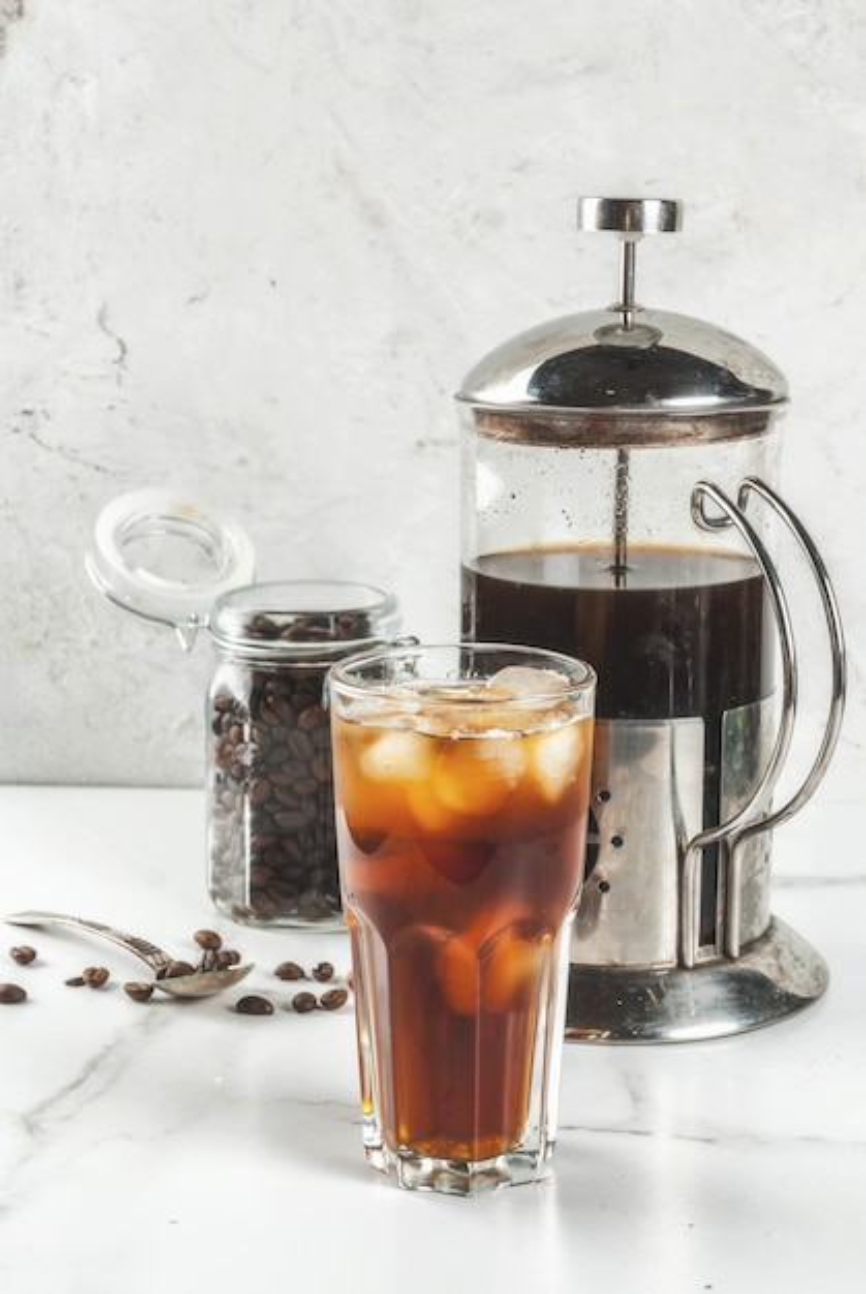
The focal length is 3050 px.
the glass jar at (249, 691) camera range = 1050 mm
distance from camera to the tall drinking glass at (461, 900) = 838 mm
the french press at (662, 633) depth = 923 mm
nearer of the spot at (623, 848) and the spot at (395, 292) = The spot at (623, 848)
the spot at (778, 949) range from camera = 973 mm
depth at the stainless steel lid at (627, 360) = 914 mm
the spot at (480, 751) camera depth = 831 mm
